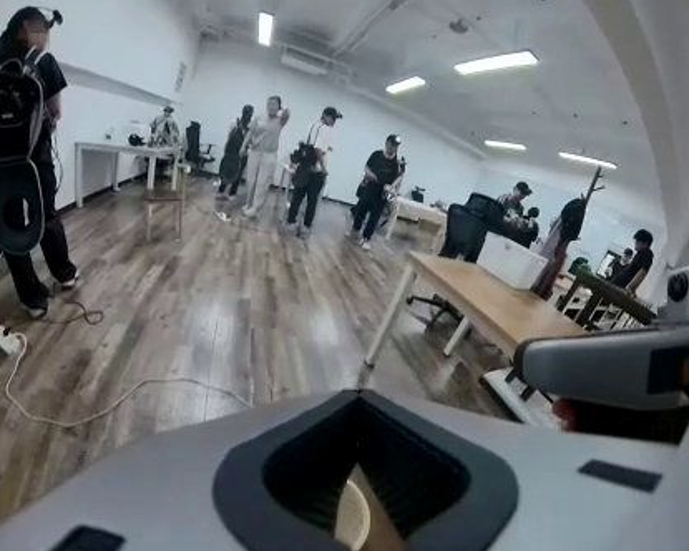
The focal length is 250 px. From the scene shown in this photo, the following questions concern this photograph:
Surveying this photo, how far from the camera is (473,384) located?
5.018 feet

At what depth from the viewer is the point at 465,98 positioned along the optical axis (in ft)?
14.723

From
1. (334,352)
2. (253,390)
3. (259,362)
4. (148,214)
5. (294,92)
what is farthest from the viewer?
(294,92)

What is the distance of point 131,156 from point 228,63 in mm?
2708

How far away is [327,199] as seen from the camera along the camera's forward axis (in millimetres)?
5744

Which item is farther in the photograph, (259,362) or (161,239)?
(161,239)

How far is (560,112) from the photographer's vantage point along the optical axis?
3.166m

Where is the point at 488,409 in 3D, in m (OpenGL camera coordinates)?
(0.911, -0.861, -1.345)

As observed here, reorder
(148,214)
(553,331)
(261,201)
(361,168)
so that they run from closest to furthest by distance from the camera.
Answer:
(553,331), (148,214), (261,201), (361,168)

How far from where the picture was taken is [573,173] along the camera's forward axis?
3772 mm

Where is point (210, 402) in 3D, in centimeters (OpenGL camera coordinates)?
(-59.2, -55.9, -96.5)

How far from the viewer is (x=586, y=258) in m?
3.924

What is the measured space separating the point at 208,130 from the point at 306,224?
11.191ft

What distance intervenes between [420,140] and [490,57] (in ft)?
11.668

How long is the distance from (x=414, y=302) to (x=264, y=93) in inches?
196.10

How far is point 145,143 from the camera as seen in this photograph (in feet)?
6.952

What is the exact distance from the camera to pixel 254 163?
10.483 feet

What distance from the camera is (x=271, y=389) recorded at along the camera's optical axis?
3.731ft

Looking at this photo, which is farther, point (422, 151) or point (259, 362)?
point (422, 151)

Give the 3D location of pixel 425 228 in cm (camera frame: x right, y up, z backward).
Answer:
(194.5, 113.6, -572.6)

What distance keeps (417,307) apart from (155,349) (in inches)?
81.49

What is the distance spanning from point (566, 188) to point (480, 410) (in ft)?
17.464
